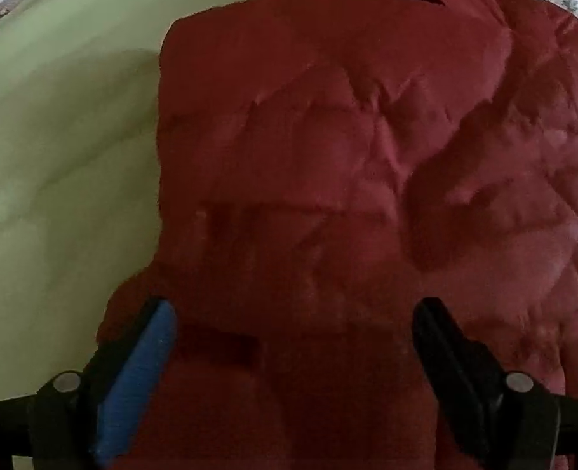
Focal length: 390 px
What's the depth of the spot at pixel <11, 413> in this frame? about 2.6 inches
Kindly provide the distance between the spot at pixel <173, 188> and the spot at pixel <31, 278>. about 4.4 inches
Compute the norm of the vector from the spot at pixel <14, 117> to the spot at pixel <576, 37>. about 17.3 inches
